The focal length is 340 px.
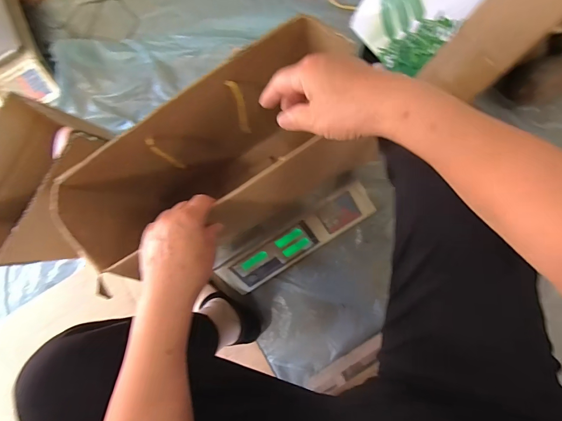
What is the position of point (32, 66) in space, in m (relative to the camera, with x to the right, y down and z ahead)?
(-0.580, -0.336, 0.839)

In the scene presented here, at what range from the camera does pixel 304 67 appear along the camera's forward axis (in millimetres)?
269

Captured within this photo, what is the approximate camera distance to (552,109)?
65.8 cm

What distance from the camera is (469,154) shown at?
0.214 meters

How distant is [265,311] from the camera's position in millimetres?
727

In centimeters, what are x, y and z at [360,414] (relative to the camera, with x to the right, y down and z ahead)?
(9.2, 23.3, 37.9)

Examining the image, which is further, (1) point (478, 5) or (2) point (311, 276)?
(2) point (311, 276)

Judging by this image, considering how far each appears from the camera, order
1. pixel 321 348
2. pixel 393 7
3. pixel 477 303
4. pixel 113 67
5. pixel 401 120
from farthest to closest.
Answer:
pixel 113 67 → pixel 321 348 → pixel 393 7 → pixel 477 303 → pixel 401 120

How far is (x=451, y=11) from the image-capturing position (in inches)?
19.94

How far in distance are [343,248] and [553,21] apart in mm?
485

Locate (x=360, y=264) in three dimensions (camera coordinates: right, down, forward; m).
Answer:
(0.170, 0.115, 0.701)

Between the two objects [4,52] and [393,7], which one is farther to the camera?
[4,52]

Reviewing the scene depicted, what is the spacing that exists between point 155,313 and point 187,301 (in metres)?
0.028

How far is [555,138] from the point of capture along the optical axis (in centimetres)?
66.0

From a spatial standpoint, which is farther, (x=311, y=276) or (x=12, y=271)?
(x=12, y=271)

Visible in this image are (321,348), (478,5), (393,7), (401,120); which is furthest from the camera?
(321,348)

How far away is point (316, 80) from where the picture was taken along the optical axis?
0.846ft

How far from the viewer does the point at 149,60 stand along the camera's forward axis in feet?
2.716

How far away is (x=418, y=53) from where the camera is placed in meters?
0.574

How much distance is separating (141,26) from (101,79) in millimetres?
162

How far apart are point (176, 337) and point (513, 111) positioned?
74.4 centimetres

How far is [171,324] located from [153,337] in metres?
0.018

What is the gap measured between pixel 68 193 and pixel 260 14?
61.4 cm
